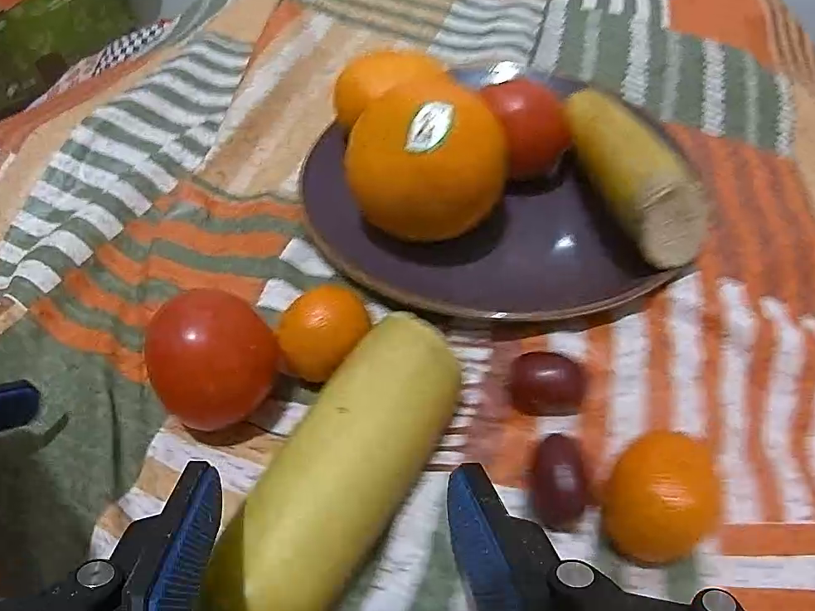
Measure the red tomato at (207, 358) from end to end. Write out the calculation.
True size ≈ 4.1 cm
Edges: (163, 403), (254, 312)
Size in the image = √((254 − 163)² + (403 − 312)²) = 129 px
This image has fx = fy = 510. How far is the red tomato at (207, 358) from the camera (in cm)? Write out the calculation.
Distance from the camera = focal length × true size / size in the image = 510 × 4.1 / 129 = 16.2 cm
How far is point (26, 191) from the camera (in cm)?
29.8
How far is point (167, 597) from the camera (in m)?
0.077
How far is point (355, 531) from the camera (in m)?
0.124
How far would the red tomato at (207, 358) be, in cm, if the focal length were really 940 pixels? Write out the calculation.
Distance from the camera = focal length × true size / size in the image = 940 × 4.1 / 129 = 29.9 cm
